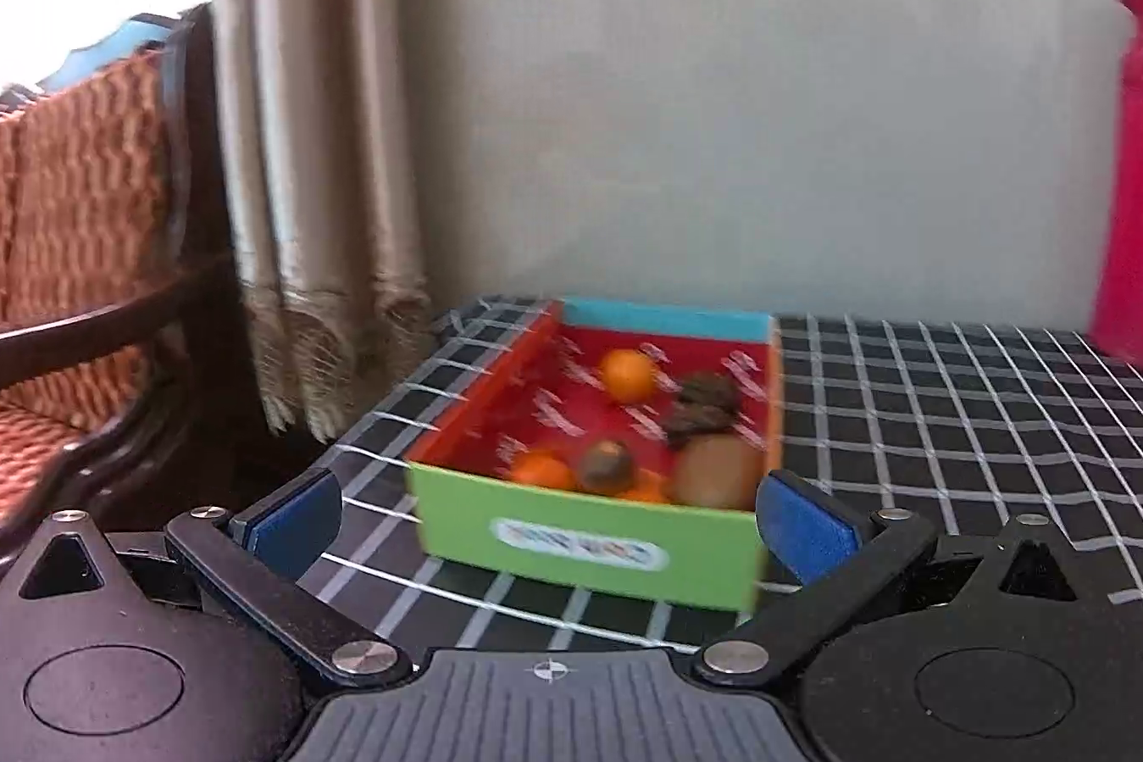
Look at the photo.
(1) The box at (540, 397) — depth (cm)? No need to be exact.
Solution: 46 cm.
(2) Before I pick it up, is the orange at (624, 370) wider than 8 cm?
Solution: No.
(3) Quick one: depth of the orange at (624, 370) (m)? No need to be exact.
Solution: 0.44 m.
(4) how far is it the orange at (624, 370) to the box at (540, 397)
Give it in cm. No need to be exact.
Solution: 7 cm.
